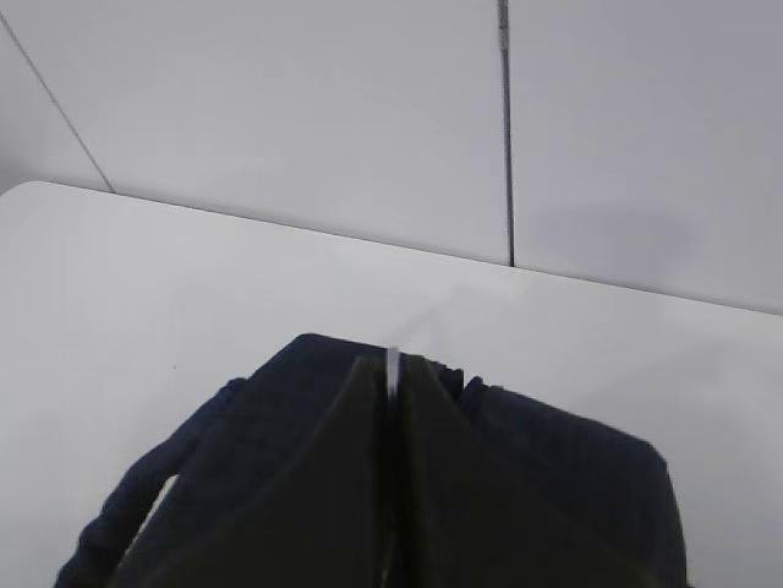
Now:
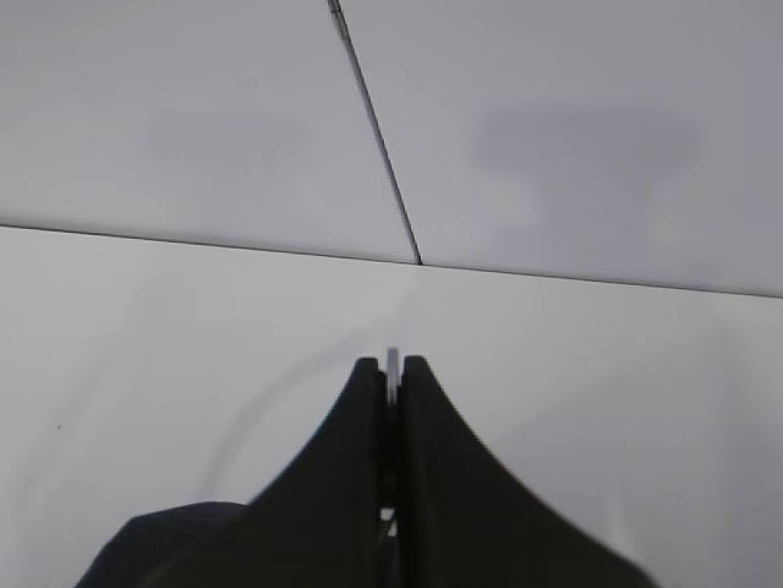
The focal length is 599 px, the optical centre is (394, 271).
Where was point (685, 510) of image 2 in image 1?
[754, 493]
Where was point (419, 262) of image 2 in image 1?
[510, 264]
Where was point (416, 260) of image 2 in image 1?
[509, 262]
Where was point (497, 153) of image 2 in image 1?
[609, 163]
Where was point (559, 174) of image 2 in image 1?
[662, 186]
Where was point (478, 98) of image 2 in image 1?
[604, 111]
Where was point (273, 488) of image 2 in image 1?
on the gripper
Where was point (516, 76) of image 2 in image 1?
[642, 94]
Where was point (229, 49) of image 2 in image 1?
[396, 53]
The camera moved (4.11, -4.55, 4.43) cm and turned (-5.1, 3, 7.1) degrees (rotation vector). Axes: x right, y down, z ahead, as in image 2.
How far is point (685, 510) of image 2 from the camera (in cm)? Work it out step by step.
In image 1: (754, 493)
Lens distortion: small
Without the rotation = (754, 493) rotated by (5.1, -3, -7.1) degrees = (724, 387)
Parallax in y = 387 - 510 = -123 px
Pixels from centre = 387 - 271 = 116 px
Depth = (focal length * move down - pixels from centre * move ahead) / parallax = (599 * (-4.55) - 116 * 4.43) / (-123) = (-2725.45 - 513.88) / (-123) = -3239.33 / (-123) = 26.3 cm
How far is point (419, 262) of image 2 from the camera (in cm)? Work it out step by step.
In image 1: (510, 264)
Lens distortion: small
Without the rotation = (510, 264) rotated by (5.1, -3, -7.1) degrees = (473, 199)
Parallax in y = 199 - 262 = -63 px
Pixels from centre = 199 - 271 = -72 px
Depth = (focal length * move down - pixels from centre * move ahead) / parallax = (599 * (-4.55) - (-72) * 4.43) / (-63) = (-2725.45 - (-318.96)) / (-63) = -2406.49 / (-63) = 38.2 cm
